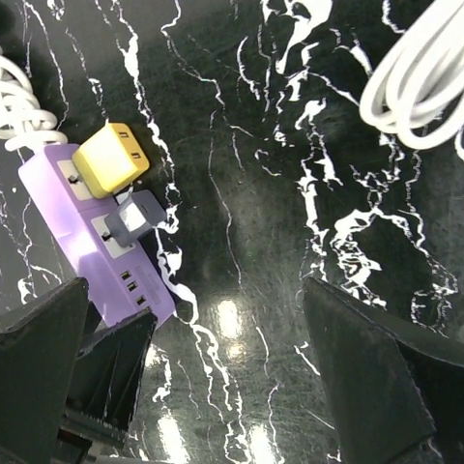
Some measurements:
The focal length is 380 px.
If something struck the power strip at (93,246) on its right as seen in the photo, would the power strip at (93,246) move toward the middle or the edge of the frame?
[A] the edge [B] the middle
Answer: A
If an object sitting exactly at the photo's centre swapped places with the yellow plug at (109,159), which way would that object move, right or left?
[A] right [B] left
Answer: B
